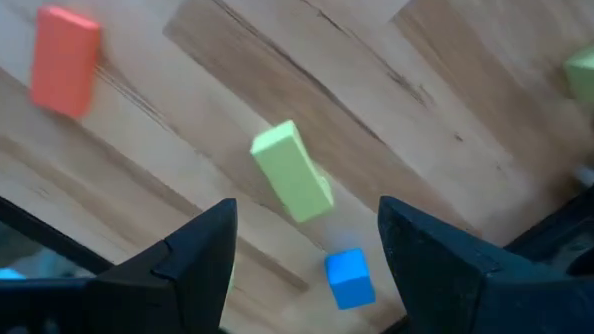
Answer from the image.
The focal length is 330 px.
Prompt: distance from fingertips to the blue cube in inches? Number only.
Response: 6.4

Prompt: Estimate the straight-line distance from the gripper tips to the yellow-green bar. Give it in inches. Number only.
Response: 3.9

